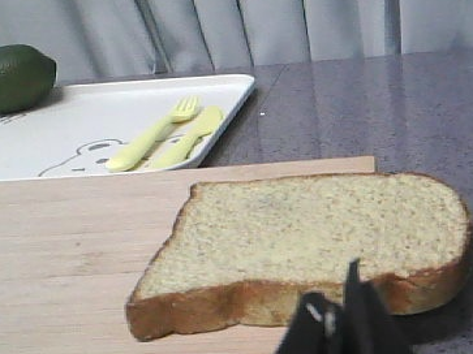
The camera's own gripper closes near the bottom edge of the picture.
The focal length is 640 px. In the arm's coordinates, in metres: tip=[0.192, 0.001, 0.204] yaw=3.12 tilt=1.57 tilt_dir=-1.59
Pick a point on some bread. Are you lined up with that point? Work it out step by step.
Bread: pixel (252, 244)
Going straight down, the gripper lands: below the image
Error right in the image ≈ -0.045 m
Error up in the image ≈ 0.157 m
Image right, in the arm's axes = (cos(yaw), sin(yaw)) = (cos(3.12), sin(3.12)) = (-1.000, 0.022)
Image up, in the arm's axes = (-sin(yaw), cos(yaw)) = (-0.022, -1.000)
Move = error right × image right + error up × image up = -0.045 × (-1.000, 0.022) + 0.157 × (-0.022, -1.000) = (0.042, -0.158) m
Goal = tip + move = (0.192, 0.001) + (0.042, -0.158) = (0.234, -0.157) m
Length of the move = √(0.042² + (-0.158)²) = 0.163 m
Lined up (within 0.02 m)? 0.163 ≥ 0.02, so no
